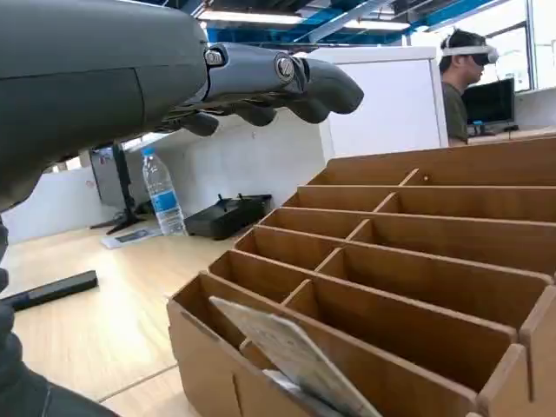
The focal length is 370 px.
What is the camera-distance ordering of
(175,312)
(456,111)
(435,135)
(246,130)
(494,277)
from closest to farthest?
(494,277)
(175,312)
(435,135)
(246,130)
(456,111)

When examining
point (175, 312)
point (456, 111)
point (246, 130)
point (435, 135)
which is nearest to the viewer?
point (175, 312)

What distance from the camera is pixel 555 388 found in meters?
0.118

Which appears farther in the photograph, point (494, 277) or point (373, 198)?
point (373, 198)

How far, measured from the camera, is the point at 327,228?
0.241m

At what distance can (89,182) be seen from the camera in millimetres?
1434

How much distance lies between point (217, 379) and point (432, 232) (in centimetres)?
13.0

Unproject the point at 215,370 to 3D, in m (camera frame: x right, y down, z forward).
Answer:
(-0.032, 0.083, 0.189)

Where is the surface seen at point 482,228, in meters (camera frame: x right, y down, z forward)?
(0.086, 0.009, 0.159)

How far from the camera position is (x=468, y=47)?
1.618 m

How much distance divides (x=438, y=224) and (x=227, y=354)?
0.376ft

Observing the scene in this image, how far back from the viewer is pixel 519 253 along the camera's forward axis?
14.9 centimetres

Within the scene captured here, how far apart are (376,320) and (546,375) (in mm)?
59

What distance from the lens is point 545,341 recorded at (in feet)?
0.369

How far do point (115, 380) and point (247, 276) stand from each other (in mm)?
148

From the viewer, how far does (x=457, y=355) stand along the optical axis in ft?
0.424

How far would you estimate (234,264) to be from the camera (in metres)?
0.270

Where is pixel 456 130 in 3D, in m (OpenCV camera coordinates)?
(0.755, -0.330, 1.608)

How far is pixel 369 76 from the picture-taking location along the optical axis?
40.3 centimetres

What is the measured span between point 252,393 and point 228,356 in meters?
0.020

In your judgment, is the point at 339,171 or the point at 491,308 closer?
the point at 491,308

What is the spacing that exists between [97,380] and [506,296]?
30.3cm
